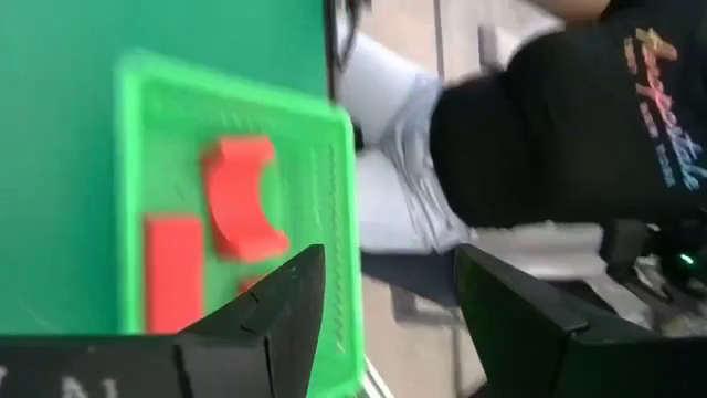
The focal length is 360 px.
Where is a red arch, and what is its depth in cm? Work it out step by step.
Position in the image: (241, 196)
Edge pixels: (234, 137), (253, 262)
Size in pixels = sqrt((253 - 234)^2 + (262 - 137)^2) = 126 px
Physical size ≈ 6.2 cm
Depth = focal length * physical size / size in pixels = 360 * 6.2 / 126 = 17.7 cm
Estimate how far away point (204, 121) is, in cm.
17.3
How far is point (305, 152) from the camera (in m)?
0.194
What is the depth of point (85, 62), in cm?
15.8
